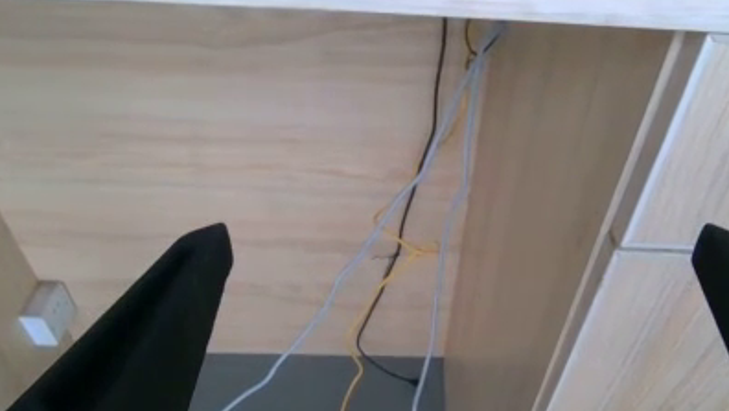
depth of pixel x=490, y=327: 26.4 inches
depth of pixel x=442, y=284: 39.5 inches
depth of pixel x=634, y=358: 16.1 inches
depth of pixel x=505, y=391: 22.7 inches
